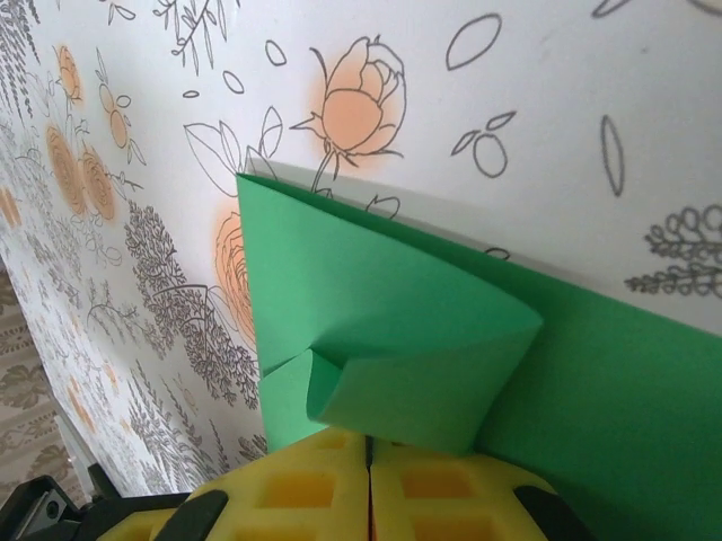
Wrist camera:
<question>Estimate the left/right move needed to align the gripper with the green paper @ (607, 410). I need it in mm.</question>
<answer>Right: 30 mm</answer>
